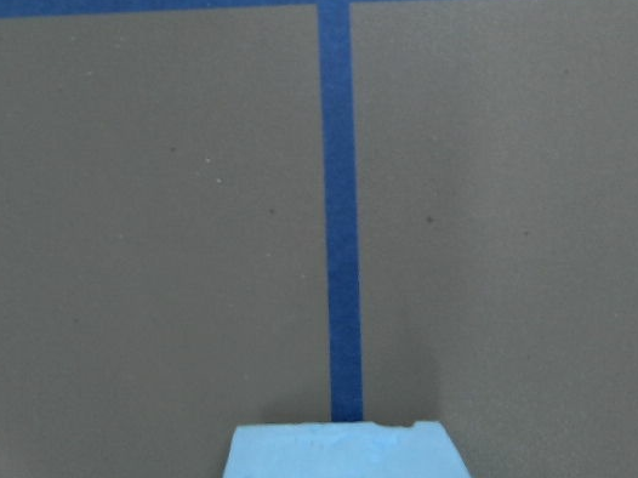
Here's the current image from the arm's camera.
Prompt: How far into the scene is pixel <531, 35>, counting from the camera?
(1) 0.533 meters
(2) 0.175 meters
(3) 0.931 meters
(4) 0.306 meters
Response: (2) 0.175 meters

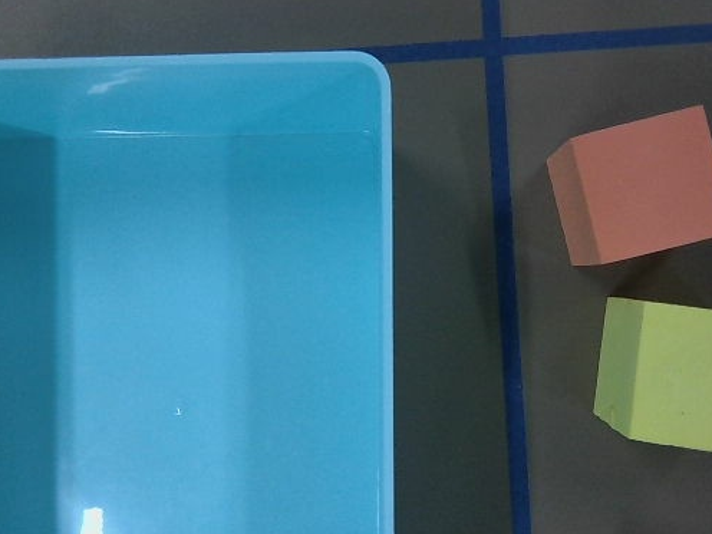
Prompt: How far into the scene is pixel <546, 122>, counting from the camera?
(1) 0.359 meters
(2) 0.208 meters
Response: (1) 0.359 meters

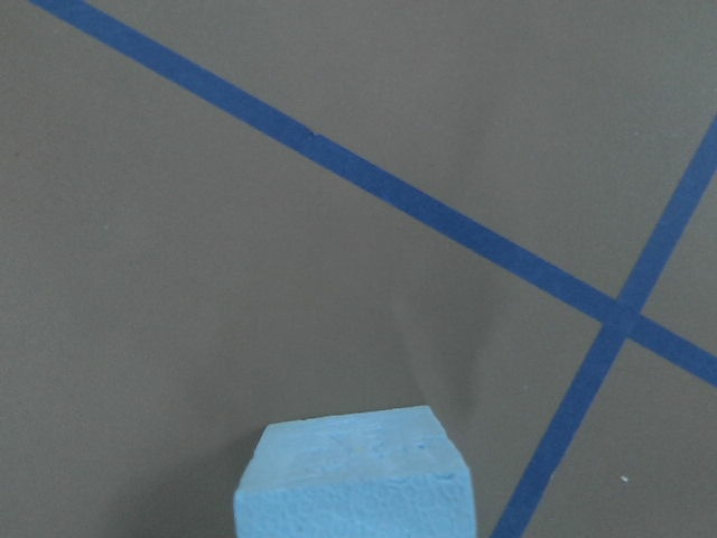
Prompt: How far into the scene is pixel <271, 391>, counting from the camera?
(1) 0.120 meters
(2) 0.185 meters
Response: (2) 0.185 meters

